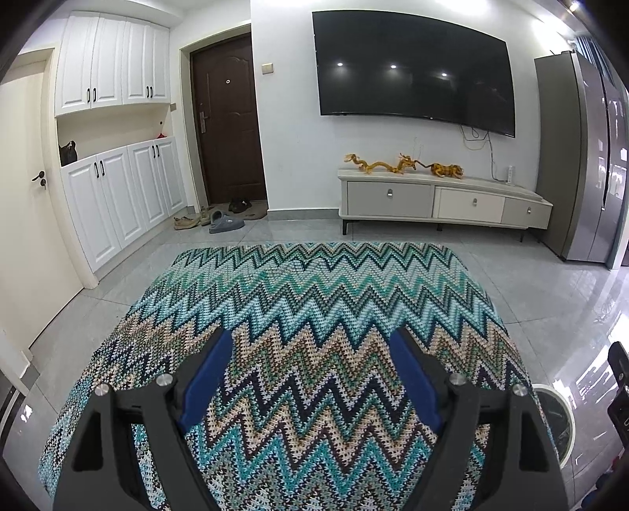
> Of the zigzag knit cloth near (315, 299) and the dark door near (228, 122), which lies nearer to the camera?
The zigzag knit cloth.
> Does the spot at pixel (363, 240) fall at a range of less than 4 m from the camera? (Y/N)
Y.
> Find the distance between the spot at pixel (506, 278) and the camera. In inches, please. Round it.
Around 42 in.
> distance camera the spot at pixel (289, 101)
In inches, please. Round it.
Around 58 in.
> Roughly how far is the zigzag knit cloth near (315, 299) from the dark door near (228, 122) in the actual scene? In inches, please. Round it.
Around 100 in.
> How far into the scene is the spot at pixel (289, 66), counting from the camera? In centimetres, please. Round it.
Around 131 cm.
